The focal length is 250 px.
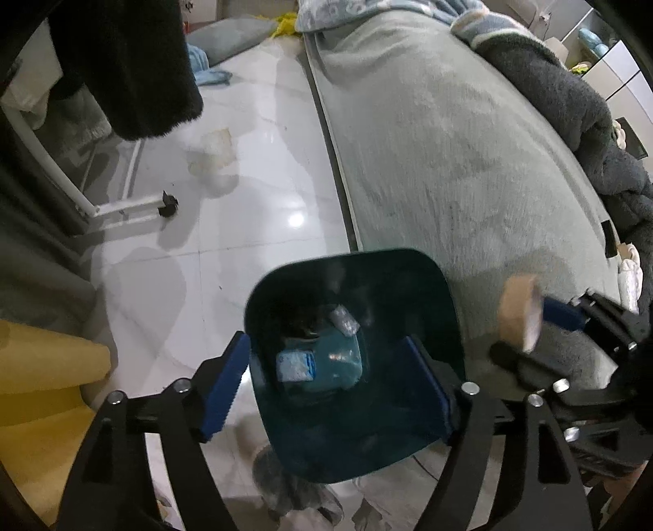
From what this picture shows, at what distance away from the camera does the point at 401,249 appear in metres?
0.255

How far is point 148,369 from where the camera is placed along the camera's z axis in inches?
15.38

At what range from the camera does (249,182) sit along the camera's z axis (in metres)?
0.551

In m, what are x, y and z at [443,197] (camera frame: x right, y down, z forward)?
(0.133, -0.081, 0.249)

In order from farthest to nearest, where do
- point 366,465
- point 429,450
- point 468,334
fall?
point 429,450 → point 468,334 → point 366,465

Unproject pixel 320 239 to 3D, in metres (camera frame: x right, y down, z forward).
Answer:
(-0.008, -0.069, 0.555)

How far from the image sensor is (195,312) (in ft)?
1.473

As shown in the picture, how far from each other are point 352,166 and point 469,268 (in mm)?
322

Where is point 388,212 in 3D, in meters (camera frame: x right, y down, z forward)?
(0.095, -0.086, 0.357)

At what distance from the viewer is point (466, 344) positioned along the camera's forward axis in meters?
0.236

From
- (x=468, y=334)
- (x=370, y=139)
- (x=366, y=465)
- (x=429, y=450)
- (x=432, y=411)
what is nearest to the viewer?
(x=432, y=411)

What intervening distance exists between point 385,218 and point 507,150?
0.697 feet

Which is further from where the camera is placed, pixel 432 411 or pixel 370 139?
pixel 370 139

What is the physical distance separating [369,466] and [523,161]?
0.341m

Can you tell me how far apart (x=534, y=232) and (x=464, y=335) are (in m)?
0.134

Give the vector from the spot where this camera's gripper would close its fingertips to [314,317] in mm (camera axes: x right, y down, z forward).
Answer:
(-19, 56, 354)

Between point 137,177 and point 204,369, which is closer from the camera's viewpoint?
point 204,369

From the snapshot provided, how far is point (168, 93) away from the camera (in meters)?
0.184

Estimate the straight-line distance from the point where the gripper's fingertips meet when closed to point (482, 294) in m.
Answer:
0.179

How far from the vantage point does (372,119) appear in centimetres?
36.3

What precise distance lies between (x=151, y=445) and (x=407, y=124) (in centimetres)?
75.7

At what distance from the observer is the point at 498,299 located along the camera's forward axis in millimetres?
196

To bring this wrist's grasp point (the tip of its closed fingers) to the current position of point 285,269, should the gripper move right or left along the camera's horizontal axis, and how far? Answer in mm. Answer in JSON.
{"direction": "left", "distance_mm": 34}

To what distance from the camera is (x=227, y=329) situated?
1.504ft

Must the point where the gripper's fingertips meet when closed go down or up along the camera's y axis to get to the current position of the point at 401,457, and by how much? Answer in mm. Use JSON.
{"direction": "down", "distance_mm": 159}

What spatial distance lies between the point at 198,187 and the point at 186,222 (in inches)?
3.71

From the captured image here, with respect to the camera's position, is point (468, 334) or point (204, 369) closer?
point (204, 369)
